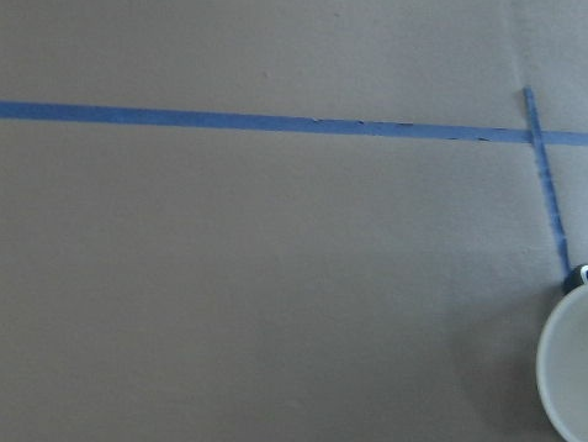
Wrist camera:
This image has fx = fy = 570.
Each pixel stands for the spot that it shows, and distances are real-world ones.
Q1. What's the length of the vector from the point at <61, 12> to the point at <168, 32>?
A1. 5.9 cm

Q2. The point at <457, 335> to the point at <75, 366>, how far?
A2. 21.1 cm

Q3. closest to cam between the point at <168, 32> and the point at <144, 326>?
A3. the point at <144, 326>

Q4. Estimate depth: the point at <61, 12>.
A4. 31.6 cm

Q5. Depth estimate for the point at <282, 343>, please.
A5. 30.0 cm

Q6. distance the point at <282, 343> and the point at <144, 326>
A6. 7.2 cm

